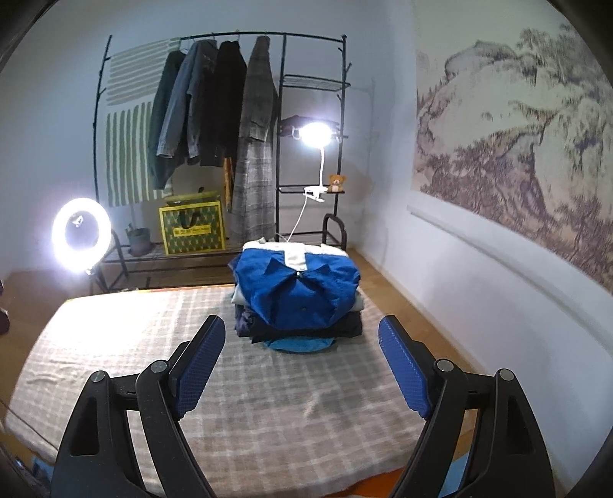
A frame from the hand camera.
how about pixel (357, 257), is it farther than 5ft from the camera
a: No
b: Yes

b

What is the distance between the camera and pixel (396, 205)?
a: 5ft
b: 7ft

a

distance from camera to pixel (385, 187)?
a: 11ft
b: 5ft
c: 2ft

b

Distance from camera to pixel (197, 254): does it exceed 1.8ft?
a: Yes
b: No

a

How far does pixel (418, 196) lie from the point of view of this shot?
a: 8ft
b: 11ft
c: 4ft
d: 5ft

c

